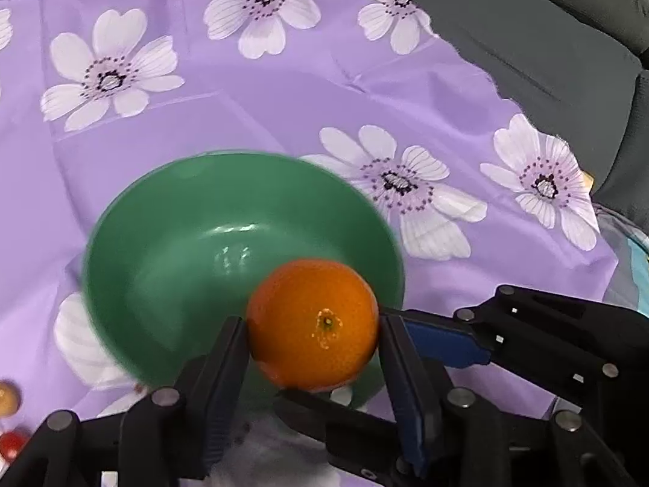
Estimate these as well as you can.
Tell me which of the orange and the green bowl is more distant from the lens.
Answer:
the green bowl
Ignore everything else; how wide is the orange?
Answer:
around 0.040 meters
